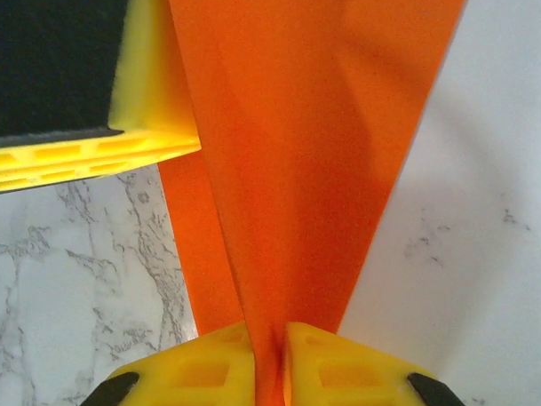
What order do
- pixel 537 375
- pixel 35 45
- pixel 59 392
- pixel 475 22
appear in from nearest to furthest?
1. pixel 35 45
2. pixel 537 375
3. pixel 475 22
4. pixel 59 392

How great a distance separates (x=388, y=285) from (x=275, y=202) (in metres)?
0.039

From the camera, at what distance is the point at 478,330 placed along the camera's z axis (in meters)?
0.079

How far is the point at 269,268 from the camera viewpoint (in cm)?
10.0

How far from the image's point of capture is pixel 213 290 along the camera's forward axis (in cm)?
10.6

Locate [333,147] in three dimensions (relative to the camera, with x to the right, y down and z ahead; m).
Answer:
(0.019, -0.016, 0.103)

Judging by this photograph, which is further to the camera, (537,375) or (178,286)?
(178,286)

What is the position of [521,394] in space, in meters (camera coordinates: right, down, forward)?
(0.054, 0.041, 0.073)

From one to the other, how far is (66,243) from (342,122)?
11.6cm

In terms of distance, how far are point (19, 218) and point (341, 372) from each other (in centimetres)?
15.4

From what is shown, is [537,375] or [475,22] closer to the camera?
[537,375]

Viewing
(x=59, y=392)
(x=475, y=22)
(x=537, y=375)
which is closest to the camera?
(x=537, y=375)

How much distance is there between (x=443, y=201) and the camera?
88mm

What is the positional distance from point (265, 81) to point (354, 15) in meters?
0.033

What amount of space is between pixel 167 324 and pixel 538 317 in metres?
0.100

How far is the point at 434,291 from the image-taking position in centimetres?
8.4

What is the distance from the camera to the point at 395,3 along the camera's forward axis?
10.2 centimetres

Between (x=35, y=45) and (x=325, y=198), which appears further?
(x=325, y=198)

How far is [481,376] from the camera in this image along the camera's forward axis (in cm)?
7.7

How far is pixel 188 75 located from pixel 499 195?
0.076 metres

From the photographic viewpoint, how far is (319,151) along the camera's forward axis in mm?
104

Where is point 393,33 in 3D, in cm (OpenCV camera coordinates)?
(3.6, -5.0, 10.1)

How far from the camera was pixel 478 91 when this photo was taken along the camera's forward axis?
0.295 ft
